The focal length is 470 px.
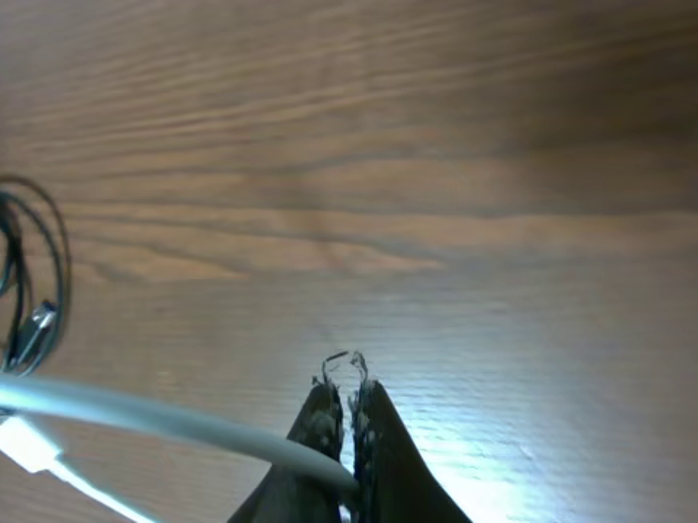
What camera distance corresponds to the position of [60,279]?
290 mm

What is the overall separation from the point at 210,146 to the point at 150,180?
0.044 metres

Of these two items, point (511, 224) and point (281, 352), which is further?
point (281, 352)

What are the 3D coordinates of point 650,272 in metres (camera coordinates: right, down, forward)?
(0.116, 0.004, 0.183)

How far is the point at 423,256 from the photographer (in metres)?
0.212

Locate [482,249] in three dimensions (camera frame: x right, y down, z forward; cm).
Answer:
(5.7, -0.5, 20.4)

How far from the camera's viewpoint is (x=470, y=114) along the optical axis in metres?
0.204

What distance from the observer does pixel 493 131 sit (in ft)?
0.658

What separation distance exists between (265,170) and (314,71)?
0.054 m

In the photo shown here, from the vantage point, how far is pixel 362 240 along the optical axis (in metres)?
0.222

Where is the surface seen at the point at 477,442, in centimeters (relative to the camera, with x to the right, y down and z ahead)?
(5.6, 7.9, 20.7)

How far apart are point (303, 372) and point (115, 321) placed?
124 millimetres

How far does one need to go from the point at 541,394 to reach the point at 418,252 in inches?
3.10

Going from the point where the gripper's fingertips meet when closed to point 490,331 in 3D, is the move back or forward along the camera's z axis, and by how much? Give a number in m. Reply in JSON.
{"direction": "forward", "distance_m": 0.108}

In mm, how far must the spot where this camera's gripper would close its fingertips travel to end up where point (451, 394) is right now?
127

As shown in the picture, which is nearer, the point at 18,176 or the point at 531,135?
the point at 531,135

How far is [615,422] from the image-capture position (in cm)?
18.8

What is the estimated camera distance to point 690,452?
0.180 m

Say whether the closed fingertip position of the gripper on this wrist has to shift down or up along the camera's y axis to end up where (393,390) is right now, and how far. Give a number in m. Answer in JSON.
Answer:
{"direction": "down", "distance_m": 0.025}

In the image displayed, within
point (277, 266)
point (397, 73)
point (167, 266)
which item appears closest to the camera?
point (397, 73)

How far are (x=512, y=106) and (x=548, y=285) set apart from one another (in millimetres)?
76

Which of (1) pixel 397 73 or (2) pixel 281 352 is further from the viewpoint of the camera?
(2) pixel 281 352

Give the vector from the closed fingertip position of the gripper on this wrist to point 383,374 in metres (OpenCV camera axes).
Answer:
(0.018, 0.018, 0.125)

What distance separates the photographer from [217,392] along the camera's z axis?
0.252 meters

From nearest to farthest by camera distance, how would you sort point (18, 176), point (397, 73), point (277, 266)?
1. point (397, 73)
2. point (277, 266)
3. point (18, 176)

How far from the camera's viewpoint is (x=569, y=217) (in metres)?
0.192

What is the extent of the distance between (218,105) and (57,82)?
4.85 inches
